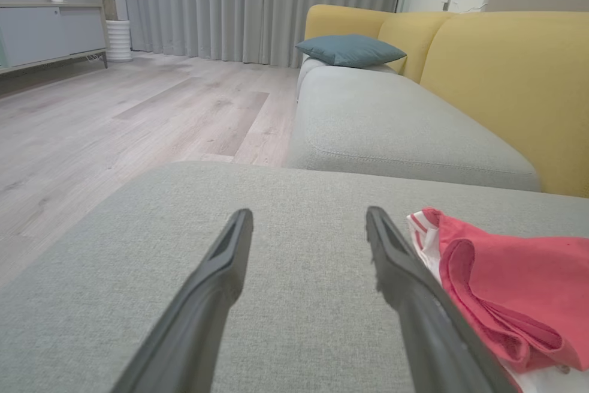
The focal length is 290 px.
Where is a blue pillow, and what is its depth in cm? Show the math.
Location: (343, 50)
Edges: (299, 51), (401, 51)
Span in pixels = 401 - 299 = 102 px
Actual span ~ 60.1 cm
Distance = focal length * actual span / span in pixels = 290 * 60.1 / 102 = 170.9 cm
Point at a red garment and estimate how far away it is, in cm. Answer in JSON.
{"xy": [548, 312], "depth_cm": 21.0}
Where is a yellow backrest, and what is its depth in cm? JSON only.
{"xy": [569, 80], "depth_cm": 64.1}
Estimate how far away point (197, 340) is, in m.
0.063
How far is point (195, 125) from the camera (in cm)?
156.5
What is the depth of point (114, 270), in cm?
24.9
